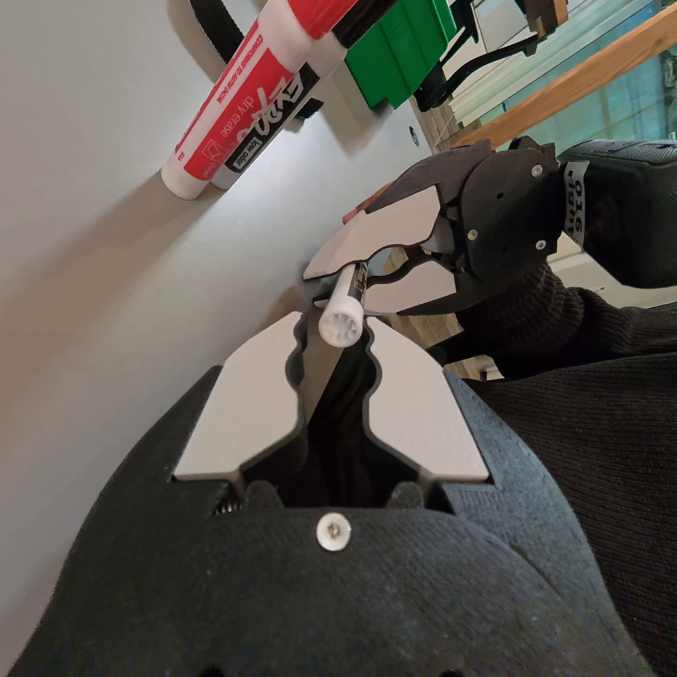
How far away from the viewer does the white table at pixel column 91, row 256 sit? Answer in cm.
The depth is 11.1 centimeters.
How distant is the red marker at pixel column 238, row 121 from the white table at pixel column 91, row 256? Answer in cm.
Roughly 7.8 centimeters.
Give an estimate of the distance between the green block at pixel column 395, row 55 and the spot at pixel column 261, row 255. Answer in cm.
About 32.2 centimeters.
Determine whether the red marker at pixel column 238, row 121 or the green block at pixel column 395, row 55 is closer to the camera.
The red marker sits closer.
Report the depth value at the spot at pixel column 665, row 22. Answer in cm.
Maybe 163.8 centimeters.
